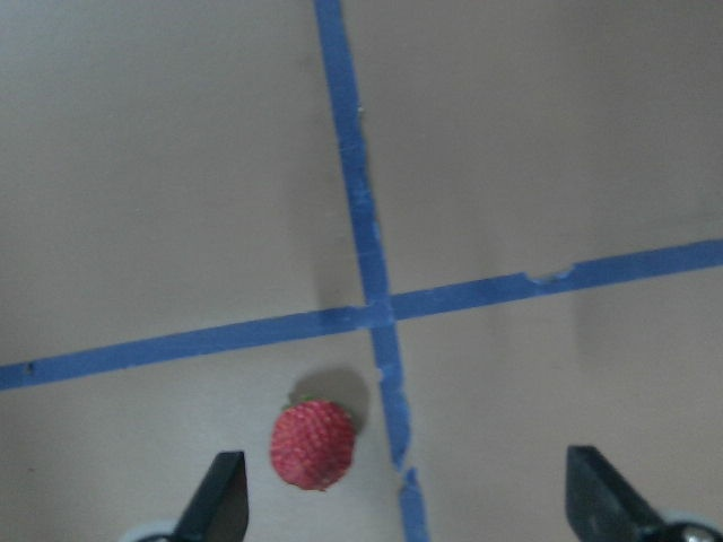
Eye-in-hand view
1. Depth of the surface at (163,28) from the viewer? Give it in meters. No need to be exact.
0.18 meters
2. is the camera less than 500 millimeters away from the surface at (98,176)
Yes
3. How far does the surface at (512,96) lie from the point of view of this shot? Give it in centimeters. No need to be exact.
18 centimeters
